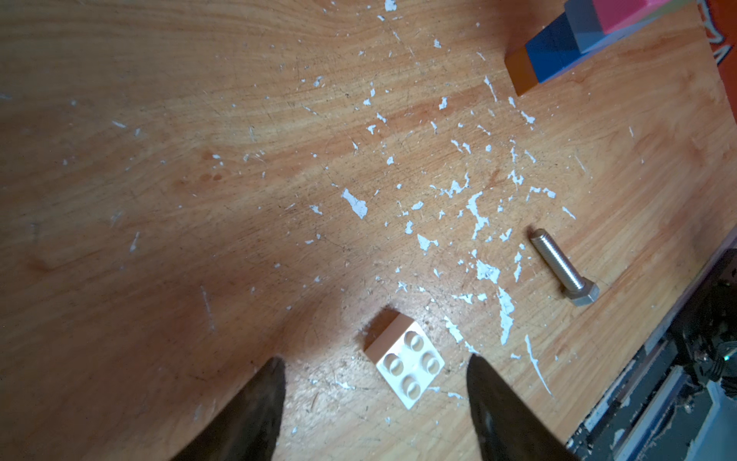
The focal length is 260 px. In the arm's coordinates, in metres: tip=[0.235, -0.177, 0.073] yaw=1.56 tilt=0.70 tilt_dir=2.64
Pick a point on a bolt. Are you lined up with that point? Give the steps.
Bolt: pixel (582, 290)
Spot straight below the gripper: (335, 330)
Offset right in the image ≈ 0.196 m
Offset up in the image ≈ 0.014 m
Image right, in the arm's axes = (cos(yaw), sin(yaw)) = (cos(1.56), sin(1.56)) = (0.011, 1.000)
Image up, in the arm's axes = (-sin(yaw), cos(yaw)) = (-1.000, 0.011)
Move = offset right · image right + offset up · image up = 0.196 · (0.011, 1.000) + 0.014 · (-1.000, 0.011) = (-0.012, 0.196) m
New position = tip + move = (0.235, -0.177) + (-0.012, 0.196) = (0.223, 0.019) m
Length of the move = √((-0.012)² + 0.196²) = 0.196 m
Lined up (within 0.02 m)? 0.196 ≥ 0.02, so no
